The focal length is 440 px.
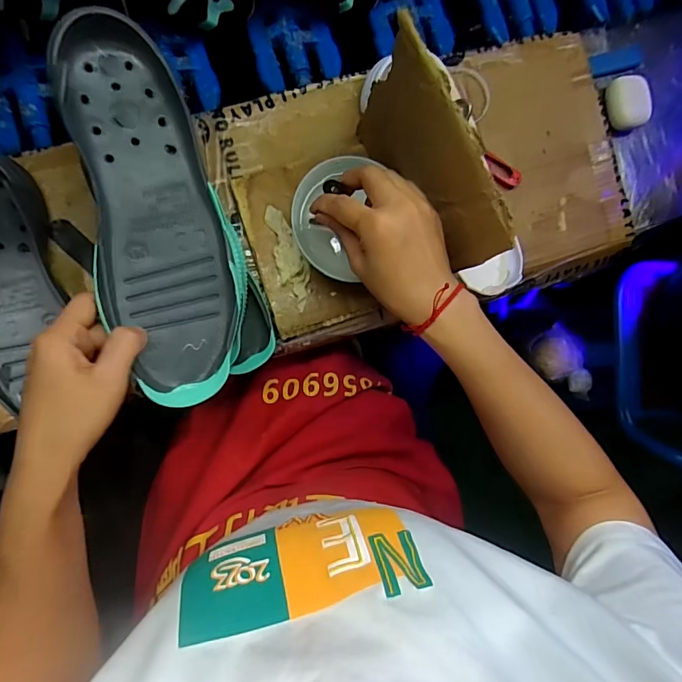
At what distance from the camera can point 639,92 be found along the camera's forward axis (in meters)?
0.502

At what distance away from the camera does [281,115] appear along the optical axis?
0.449 metres

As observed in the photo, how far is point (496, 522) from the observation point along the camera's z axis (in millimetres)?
808

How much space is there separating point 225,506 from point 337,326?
0.208 m

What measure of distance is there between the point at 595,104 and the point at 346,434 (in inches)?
18.47

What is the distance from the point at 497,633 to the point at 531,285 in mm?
394

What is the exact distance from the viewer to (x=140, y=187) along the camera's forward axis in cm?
31.1

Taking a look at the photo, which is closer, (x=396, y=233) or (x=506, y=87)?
(x=396, y=233)

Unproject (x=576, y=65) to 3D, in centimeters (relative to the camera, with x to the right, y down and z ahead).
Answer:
(27.0, -31.5, 50.3)

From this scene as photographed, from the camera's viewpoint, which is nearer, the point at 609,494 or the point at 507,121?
the point at 609,494

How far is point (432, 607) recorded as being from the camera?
0.225 m

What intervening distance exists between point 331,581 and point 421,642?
0.059 meters

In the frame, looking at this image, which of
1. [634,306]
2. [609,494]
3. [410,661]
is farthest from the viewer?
[634,306]

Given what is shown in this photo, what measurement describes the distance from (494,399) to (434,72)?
9.22 inches

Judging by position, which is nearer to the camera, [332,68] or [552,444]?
[552,444]

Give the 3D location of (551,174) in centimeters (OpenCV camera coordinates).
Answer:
(24.1, -19.0, 50.1)

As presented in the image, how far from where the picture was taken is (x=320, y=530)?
10.95 inches

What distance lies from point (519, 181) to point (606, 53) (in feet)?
0.682

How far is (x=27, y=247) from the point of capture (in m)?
0.396

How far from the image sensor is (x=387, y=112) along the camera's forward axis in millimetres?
368

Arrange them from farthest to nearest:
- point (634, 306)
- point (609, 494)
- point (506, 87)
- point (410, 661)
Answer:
point (634, 306) > point (506, 87) > point (609, 494) > point (410, 661)

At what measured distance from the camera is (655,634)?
216 mm

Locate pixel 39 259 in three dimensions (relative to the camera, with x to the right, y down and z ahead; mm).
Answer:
(-271, -73, 394)
